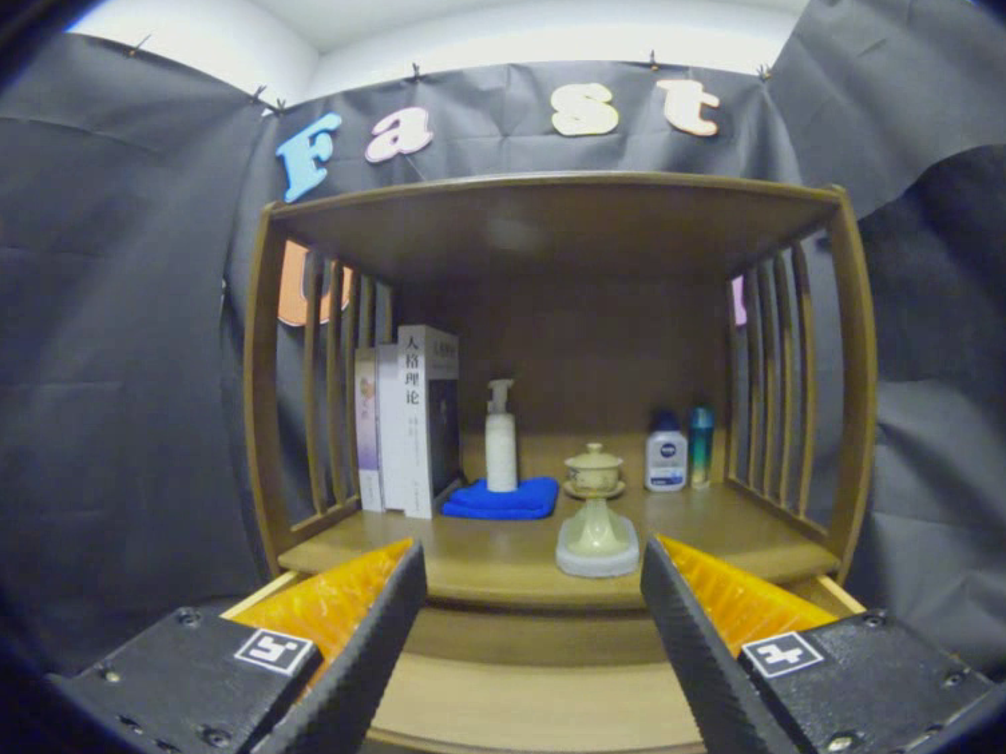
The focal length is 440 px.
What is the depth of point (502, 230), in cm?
45.0
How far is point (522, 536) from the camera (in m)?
0.470
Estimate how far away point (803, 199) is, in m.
0.317
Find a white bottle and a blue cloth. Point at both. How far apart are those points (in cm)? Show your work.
White bottle: pixel (499, 421), depth ≈ 64.1 cm
Blue cloth: pixel (529, 501), depth ≈ 53.3 cm
Difference in the image plane ≈ 11.7 cm
Depth difference = 64.1 - 53.3 = 10.8 cm
Distance = sqrt(difference in the image plane^2 + depth difference^2) = sqrt(11.7^2 + 10.8^2) = 15.9 cm
